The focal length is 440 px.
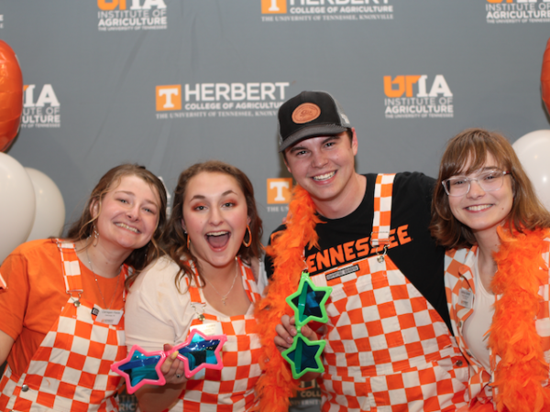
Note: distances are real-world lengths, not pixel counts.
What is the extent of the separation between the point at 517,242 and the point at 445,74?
4.82 feet

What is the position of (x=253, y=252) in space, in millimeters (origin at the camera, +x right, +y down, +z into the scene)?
(-101, 219, 2077)

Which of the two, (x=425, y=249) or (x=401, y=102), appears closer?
(x=425, y=249)

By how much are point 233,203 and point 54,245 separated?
76 cm

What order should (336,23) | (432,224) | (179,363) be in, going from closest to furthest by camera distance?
(179,363), (432,224), (336,23)

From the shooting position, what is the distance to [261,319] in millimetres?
1821

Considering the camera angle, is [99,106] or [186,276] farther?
[99,106]

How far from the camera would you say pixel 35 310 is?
68.1 inches

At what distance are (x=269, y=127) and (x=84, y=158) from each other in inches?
44.0

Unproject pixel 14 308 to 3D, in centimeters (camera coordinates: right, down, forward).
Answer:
(-99, 39, 170)

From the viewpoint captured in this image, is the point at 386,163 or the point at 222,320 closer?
the point at 222,320

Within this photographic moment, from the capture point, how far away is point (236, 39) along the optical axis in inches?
104

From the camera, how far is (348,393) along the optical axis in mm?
1797

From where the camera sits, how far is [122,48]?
264 cm

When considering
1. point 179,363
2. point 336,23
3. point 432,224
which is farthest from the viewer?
point 336,23

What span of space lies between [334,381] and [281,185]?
121 centimetres

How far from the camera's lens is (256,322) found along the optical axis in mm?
1830

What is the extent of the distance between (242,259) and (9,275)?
936 millimetres

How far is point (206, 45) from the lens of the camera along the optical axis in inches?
104

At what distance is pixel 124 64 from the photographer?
2643 millimetres

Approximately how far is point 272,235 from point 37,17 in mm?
1996

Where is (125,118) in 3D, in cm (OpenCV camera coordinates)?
(-89, -52, 264)

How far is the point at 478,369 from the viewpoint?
1.63 m
